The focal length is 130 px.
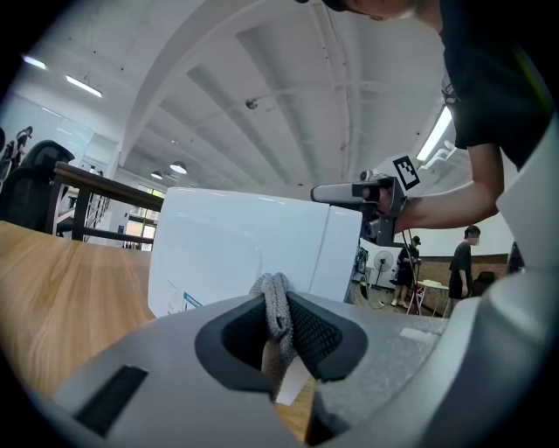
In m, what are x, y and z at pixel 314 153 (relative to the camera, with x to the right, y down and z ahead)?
(1.075, -2.120, 3.610)

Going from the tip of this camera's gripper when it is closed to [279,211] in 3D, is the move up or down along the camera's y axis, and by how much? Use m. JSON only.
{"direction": "up", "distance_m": 0.066}

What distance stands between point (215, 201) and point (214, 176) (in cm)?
722.2

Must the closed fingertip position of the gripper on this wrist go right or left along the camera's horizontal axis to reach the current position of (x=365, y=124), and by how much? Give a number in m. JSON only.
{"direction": "right", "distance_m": 1.766}

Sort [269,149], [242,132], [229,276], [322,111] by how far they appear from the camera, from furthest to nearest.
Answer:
1. [269,149]
2. [242,132]
3. [322,111]
4. [229,276]

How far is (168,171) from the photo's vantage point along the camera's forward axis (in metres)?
5.20

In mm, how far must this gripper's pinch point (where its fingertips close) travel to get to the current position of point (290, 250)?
30

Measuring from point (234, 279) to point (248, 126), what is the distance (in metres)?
4.13

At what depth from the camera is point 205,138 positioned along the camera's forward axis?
374.4cm

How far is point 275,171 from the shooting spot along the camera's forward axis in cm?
526.0

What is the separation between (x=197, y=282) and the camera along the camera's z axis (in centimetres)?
13.9

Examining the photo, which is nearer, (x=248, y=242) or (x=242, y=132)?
(x=248, y=242)

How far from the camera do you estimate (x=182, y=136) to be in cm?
356.9

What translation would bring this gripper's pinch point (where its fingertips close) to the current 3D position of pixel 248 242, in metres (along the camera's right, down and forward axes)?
(-0.038, -0.035, 0.019)

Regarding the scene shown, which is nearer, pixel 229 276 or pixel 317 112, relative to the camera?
pixel 229 276

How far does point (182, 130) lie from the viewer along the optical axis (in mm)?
3326

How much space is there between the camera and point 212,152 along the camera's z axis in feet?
14.78

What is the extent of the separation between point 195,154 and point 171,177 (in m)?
2.22

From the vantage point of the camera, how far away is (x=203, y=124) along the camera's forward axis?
3120mm

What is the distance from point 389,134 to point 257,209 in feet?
11.59

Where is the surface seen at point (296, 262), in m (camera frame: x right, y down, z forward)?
(0.015, 0.034, 0.112)

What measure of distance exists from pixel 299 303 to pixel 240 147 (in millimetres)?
5011

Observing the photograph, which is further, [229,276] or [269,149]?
[269,149]

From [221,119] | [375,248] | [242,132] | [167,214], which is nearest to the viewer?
[167,214]

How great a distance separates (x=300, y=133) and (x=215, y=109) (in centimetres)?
233.1

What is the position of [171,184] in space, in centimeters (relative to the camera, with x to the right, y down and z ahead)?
(-562.7, -210.2, 565.2)

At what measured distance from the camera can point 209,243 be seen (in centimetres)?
14.4
